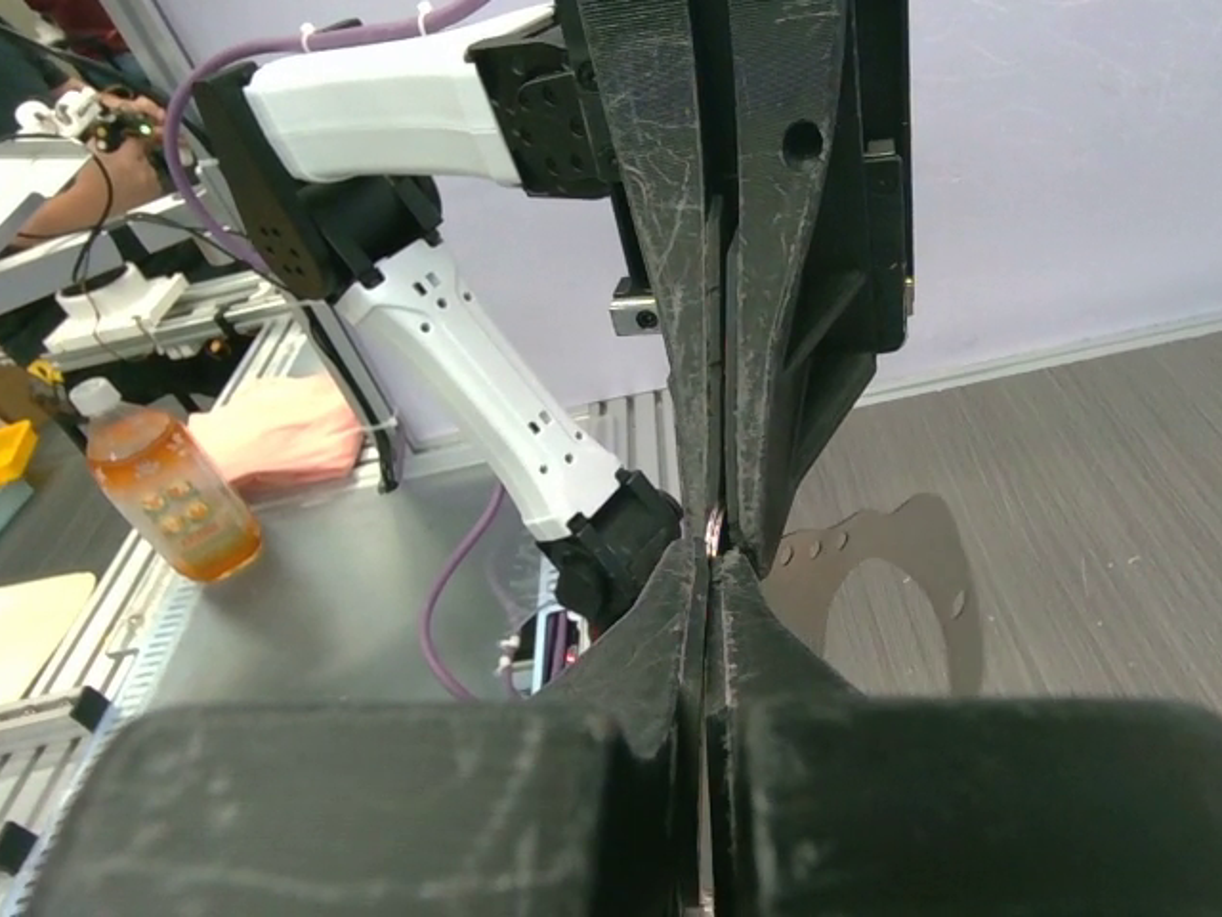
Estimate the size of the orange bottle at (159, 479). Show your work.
Physical size ≈ 20.4 cm
Edges: (84, 382), (232, 572)
Size in the image = √((232 - 84)² + (572 - 382)²) = 241 px
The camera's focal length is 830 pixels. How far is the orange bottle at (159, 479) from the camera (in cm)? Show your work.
Distance = focal length × physical size / size in the image = 830 × 20.4 / 241 = 70.3 cm
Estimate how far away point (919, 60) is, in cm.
68.2
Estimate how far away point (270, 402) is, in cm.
97.0
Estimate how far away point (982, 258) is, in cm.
81.4
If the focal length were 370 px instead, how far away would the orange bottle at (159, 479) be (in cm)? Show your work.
Distance = focal length × physical size / size in the image = 370 × 20.4 / 241 = 31.3 cm
